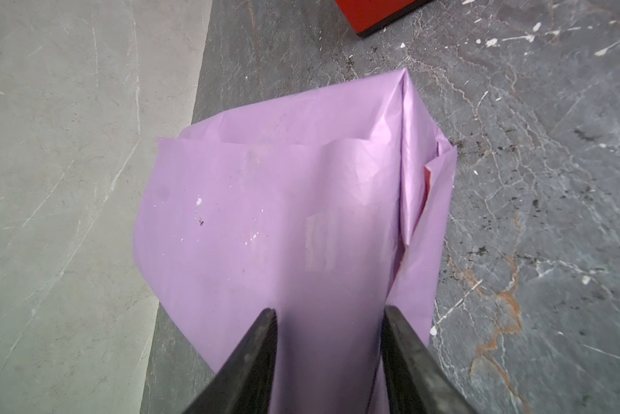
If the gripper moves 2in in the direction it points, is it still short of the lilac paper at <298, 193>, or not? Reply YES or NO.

NO

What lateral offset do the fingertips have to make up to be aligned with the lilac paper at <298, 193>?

Probably 0.5in left.

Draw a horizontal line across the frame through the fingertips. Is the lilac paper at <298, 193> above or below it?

The lilac paper at <298, 193> appears above the fingertips in the frame.

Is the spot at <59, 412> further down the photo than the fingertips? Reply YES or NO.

YES.

